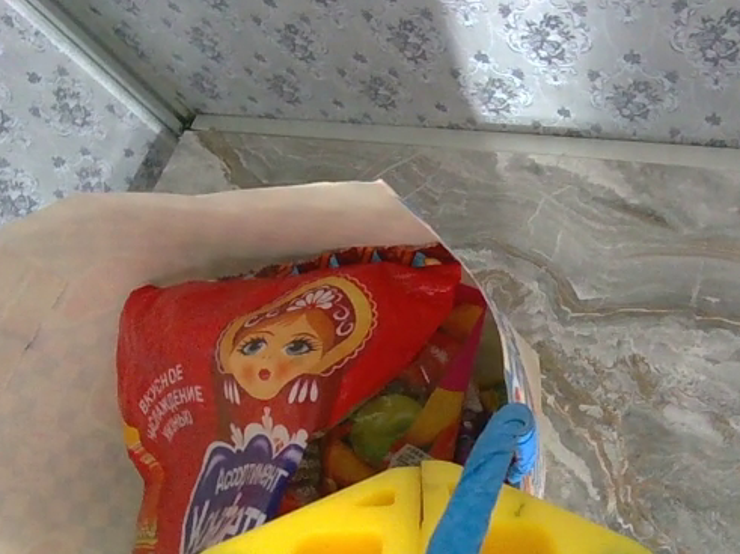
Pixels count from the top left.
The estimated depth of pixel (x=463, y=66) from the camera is 19 inches.
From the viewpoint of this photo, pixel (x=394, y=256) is 10 inches away.
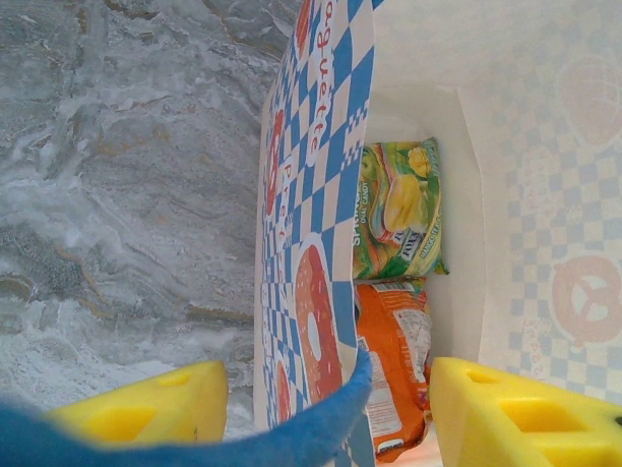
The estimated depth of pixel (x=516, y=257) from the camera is 12 inches.
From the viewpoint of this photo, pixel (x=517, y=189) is 12 inches away.
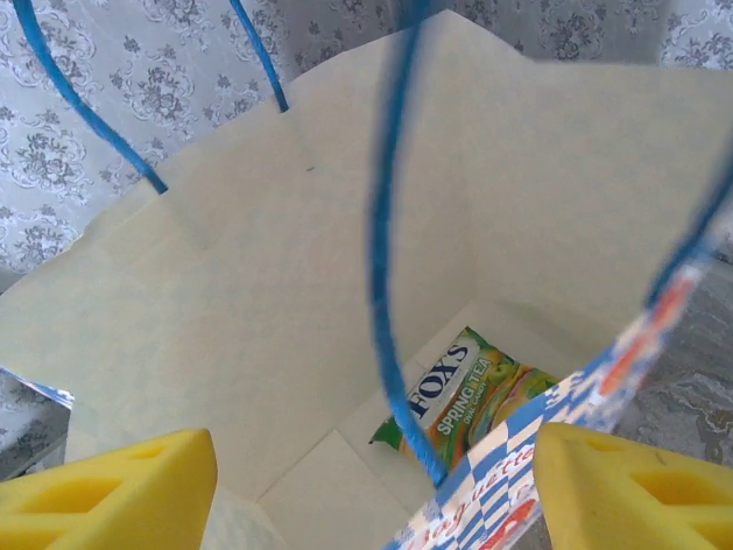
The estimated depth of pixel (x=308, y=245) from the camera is 11 inches.
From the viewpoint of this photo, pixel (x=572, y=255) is 11 inches away.
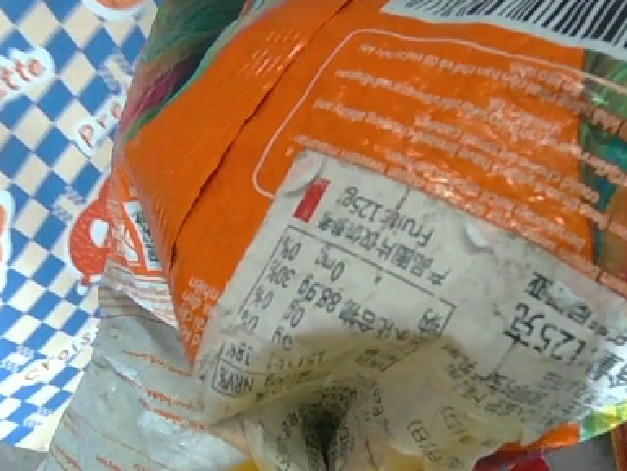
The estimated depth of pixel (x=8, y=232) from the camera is 9 inches.
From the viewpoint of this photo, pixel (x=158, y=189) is 3 inches away.
